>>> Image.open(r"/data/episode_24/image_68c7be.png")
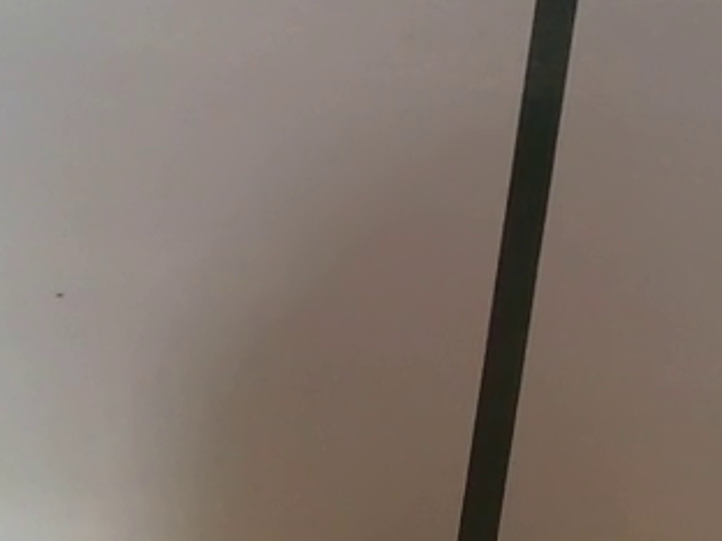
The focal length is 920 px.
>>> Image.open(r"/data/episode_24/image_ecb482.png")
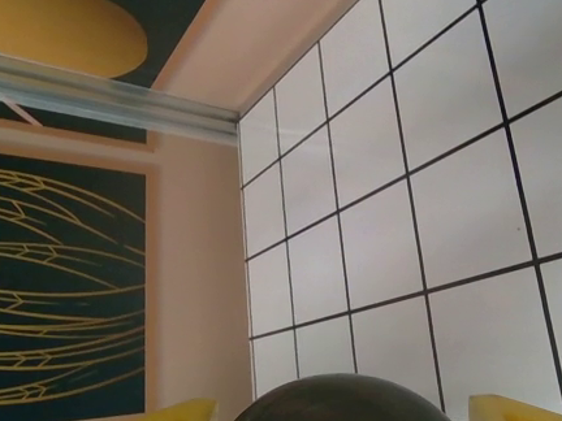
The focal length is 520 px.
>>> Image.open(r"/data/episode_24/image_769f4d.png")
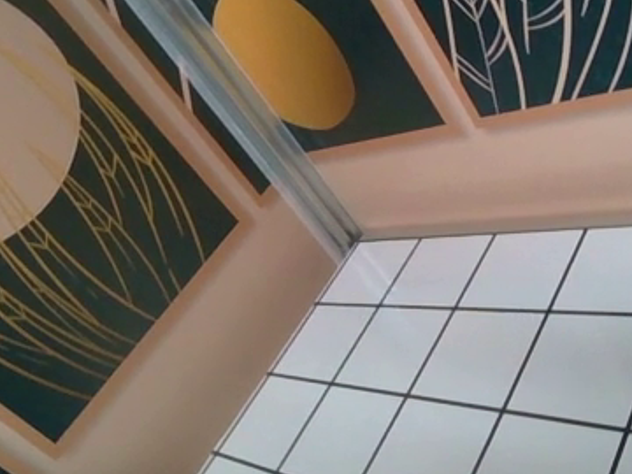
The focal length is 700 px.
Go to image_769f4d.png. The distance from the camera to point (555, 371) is 51.8 cm.
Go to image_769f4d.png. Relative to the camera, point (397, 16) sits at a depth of 61.5 cm.
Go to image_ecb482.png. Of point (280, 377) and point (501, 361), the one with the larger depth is point (280, 377).
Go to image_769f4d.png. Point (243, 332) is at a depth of 81.4 cm.
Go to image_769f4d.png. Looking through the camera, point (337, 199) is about 87.6 cm away.
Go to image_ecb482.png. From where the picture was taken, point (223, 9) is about 57.9 cm away.
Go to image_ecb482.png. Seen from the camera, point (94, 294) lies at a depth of 63.7 cm.
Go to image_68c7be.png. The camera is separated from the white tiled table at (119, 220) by 9.3 cm.
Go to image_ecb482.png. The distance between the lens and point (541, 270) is 31.0 cm.
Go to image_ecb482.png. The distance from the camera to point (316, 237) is 53.6 cm.
